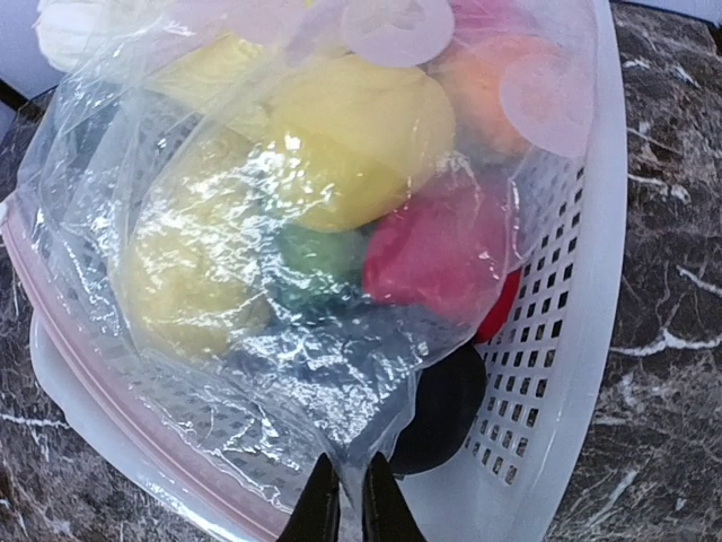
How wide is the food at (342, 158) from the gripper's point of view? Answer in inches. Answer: 2.5 in
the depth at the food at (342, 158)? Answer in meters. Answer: 0.131 m
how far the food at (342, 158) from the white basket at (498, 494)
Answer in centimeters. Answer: 12.6 cm
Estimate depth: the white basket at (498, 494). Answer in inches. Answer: 4.2 in
